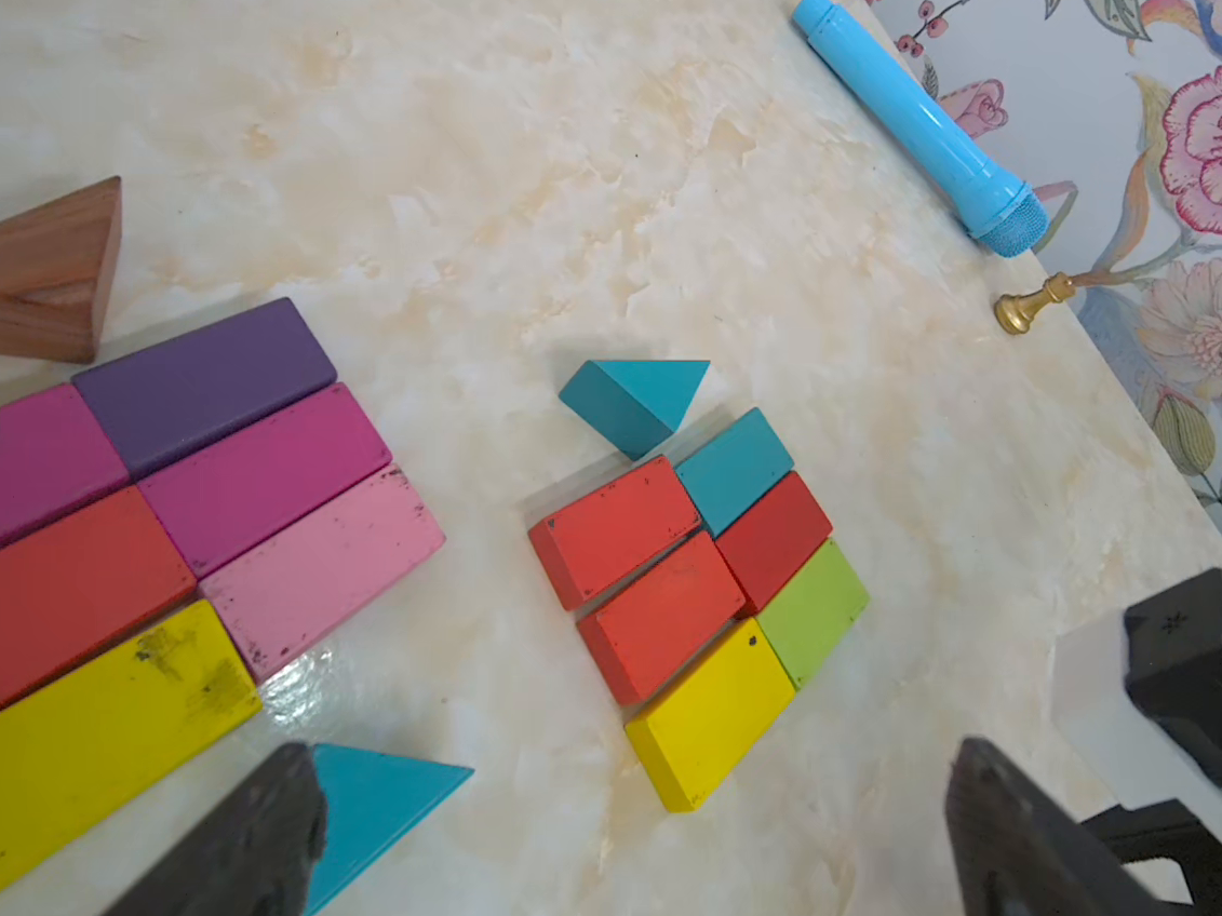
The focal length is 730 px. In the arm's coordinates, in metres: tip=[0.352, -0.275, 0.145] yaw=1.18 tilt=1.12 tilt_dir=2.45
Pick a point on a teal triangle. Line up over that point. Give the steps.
Teal triangle: pixel (386, 792)
Going straight down, the gripper lands at: (403, 822)
Error right in the picture: about -0.005 m
Error up in the picture: about 0.007 m
Picture right, in the arm's axes = (cos(yaw), sin(yaw)) = (cos(1.18), sin(1.18)) = (0.381, 0.925)
Picture up, in the arm's axes = (-sin(yaw), cos(yaw)) = (-0.925, 0.381)
Move = error right * picture right + error up * picture up = -0.005 * (0.381, 0.925) + 0.007 * (-0.925, 0.381) = (-0.008, -0.002) m
New position = tip + move = (0.352, -0.275) + (-0.008, -0.002) = (0.344, -0.277) m
Distance to move = sqrt((-0.008)^2 + (-0.002)^2) = 0.008 m
Lined up before moving (within 0.02 m)? 0.008 < 0.02, so yes
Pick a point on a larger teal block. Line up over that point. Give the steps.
Larger teal block: pixel (739, 463)
Going straight down, the gripper lands at: (403, 822)
Error right in the picture: about 0.123 m
Error up in the picture: about 0.124 m
Picture right, in the arm's axes = (cos(yaw), sin(yaw)) = (cos(1.18), sin(1.18)) = (0.381, 0.925)
Picture up, in the arm's axes = (-sin(yaw), cos(yaw)) = (-0.925, 0.381)
Move = error right * picture right + error up * picture up = 0.123 * (0.381, 0.925) + 0.124 * (-0.925, 0.381) = (-0.068, 0.161) m
New position = tip + move = (0.352, -0.275) + (-0.068, 0.161) = (0.284, -0.114) m
Distance to move = sqrt((-0.068)^2 + 0.161^2) = 0.175 m
Lined up before moving (within 0.02 m)? 0.175 >= 0.02, so no
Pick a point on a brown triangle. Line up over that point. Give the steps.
Brown triangle: pixel (12, 288)
Going straight down, the gripper lands at: (403, 822)
Error right in the picture: about -0.113 m
Error up in the picture: about 0.104 m
Picture right, in the arm's axes = (cos(yaw), sin(yaw)) = (cos(1.18), sin(1.18)) = (0.381, 0.925)
Picture up, in the arm's axes = (-sin(yaw), cos(yaw)) = (-0.925, 0.381)
Move = error right * picture right + error up * picture up = -0.113 * (0.381, 0.925) + 0.104 * (-0.925, 0.381) = (-0.139, -0.065) m
New position = tip + move = (0.352, -0.275) + (-0.139, -0.065) = (0.213, -0.340) m
Distance to move = sqrt((-0.139)^2 + (-0.065)^2) = 0.153 m
Lined up before moving (within 0.02 m)? 0.153 >= 0.02, so no
